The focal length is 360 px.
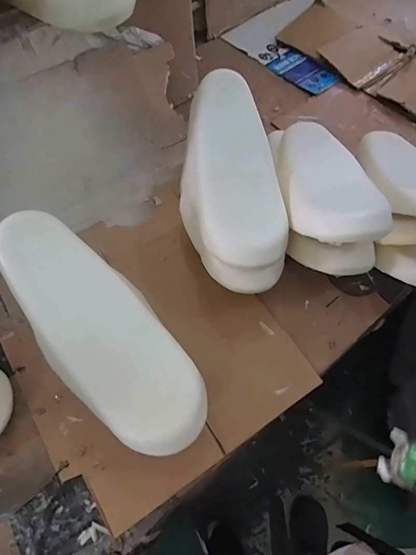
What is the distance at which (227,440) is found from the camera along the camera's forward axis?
0.69 m

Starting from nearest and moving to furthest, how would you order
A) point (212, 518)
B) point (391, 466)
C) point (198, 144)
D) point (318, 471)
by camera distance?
point (391, 466), point (198, 144), point (212, 518), point (318, 471)

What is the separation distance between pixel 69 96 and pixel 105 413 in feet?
2.36

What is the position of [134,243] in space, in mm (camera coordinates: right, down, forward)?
(-182, -85, 879)

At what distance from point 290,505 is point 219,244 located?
1.09 m

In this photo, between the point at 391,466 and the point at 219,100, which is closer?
the point at 391,466

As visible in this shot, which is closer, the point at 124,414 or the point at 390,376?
the point at 124,414

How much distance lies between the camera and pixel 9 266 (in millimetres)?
571

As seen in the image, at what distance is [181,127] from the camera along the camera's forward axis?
1051 millimetres

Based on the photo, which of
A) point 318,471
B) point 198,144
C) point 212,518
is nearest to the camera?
point 198,144

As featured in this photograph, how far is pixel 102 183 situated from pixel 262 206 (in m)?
0.47

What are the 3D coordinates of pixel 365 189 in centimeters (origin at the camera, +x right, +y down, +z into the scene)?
(30.1, -16.9, 68.0)

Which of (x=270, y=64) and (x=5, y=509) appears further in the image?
(x=270, y=64)

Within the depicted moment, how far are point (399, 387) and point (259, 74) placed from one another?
124.5cm

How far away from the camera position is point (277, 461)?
134.0cm

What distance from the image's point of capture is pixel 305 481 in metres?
1.30

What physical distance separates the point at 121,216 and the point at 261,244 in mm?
416

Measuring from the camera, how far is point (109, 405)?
581 millimetres

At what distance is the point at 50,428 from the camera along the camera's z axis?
68.7 cm

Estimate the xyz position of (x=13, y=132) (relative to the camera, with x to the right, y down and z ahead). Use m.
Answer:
(-0.438, -0.326, 0.800)

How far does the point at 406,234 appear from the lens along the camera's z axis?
69.1cm

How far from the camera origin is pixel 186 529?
3.976 feet

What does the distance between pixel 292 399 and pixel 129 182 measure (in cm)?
67.4
